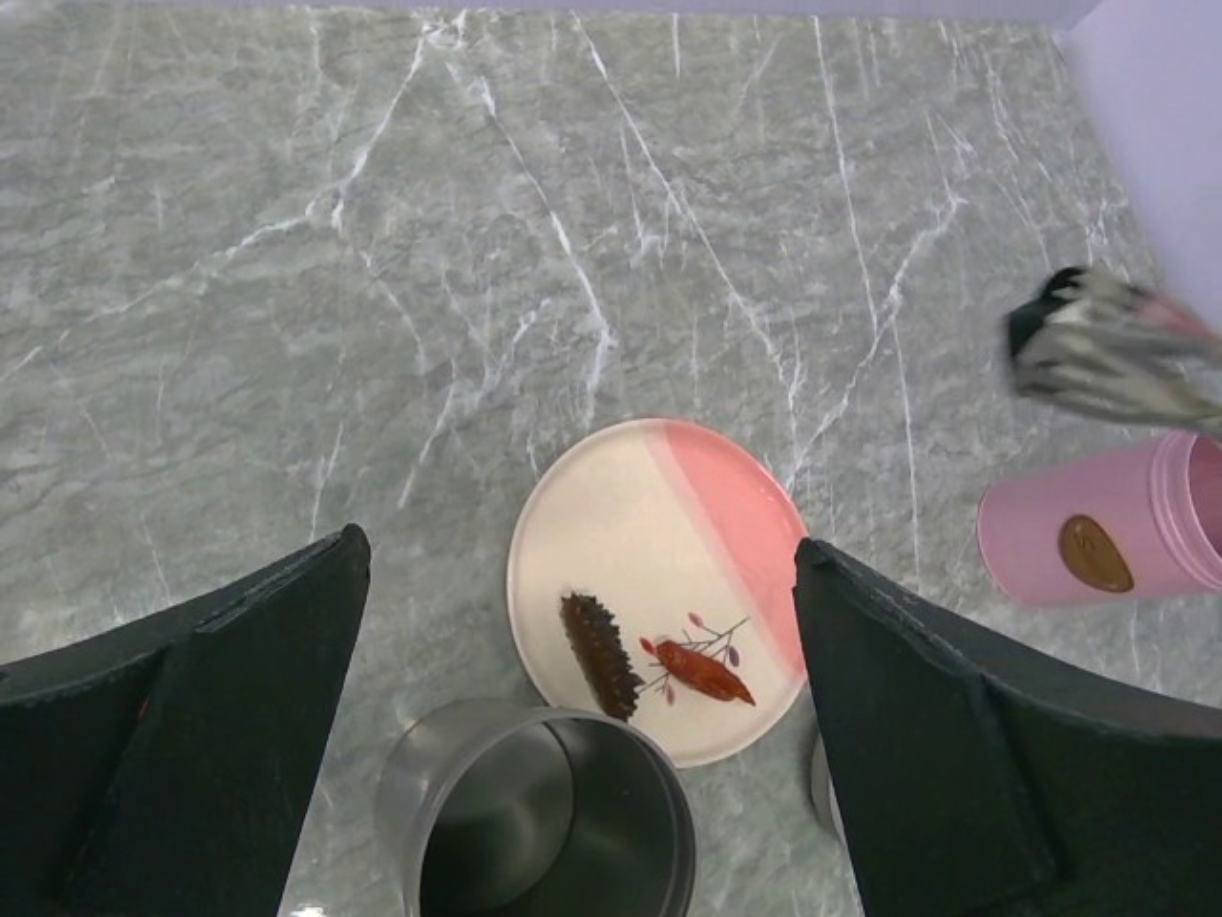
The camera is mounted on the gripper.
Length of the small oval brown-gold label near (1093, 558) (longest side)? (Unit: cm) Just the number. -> 5.5
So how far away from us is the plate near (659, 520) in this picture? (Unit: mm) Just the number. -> 470
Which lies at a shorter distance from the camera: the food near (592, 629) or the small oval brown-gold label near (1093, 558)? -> food
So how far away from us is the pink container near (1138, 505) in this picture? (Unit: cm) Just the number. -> 45.7
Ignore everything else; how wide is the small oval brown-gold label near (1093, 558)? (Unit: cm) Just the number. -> 3.3
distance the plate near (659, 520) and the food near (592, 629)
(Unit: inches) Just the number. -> 3.5
